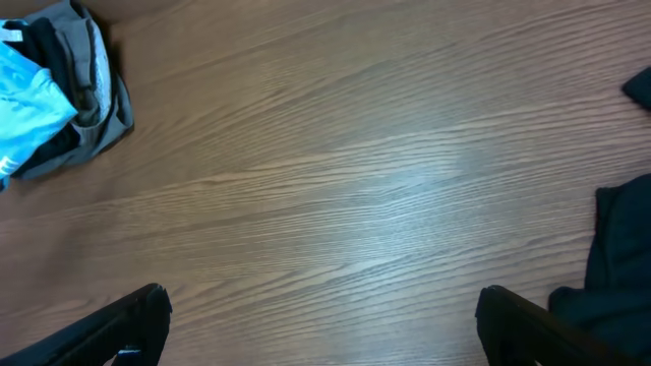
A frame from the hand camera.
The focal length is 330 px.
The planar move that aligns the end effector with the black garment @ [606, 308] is 11.7 inches right and 7.6 inches down.
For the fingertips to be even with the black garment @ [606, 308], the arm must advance 7.4 inches.
